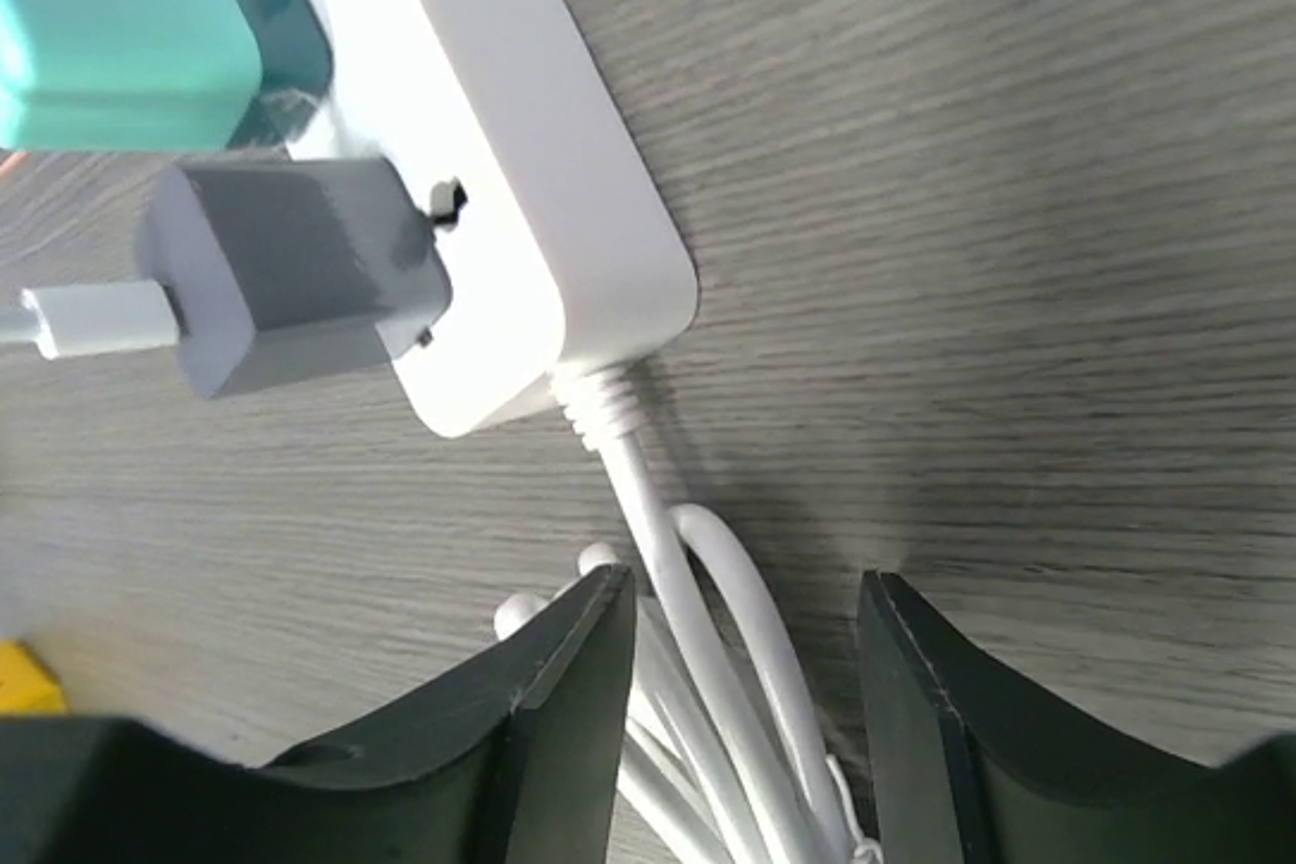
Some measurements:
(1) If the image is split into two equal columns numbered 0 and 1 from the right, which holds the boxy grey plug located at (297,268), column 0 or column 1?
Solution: column 1
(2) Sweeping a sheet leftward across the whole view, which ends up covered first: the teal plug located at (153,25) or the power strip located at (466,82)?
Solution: the power strip
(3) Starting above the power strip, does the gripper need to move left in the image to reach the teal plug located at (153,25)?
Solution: yes
